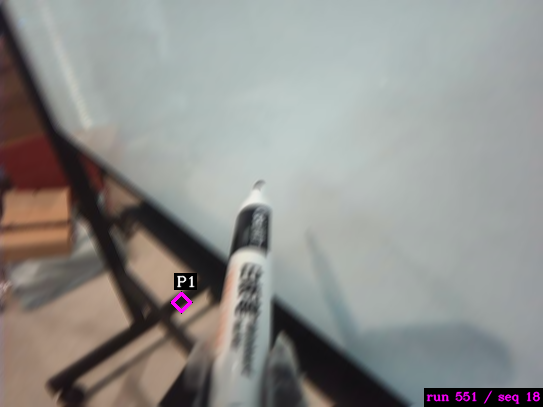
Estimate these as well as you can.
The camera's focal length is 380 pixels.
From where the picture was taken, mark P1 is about 1.54 m away.
